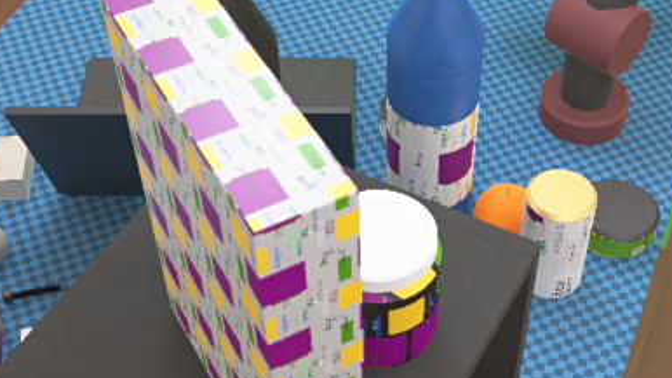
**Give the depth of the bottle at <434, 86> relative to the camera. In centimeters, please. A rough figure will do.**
roughly 104 cm

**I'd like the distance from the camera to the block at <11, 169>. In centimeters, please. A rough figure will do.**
roughly 122 cm

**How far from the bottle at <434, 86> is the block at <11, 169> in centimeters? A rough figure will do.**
roughly 46 cm

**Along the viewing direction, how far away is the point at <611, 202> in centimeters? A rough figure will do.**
roughly 116 cm

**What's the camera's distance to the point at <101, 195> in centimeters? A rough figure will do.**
roughly 123 cm

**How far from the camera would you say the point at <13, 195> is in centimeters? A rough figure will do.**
roughly 123 cm

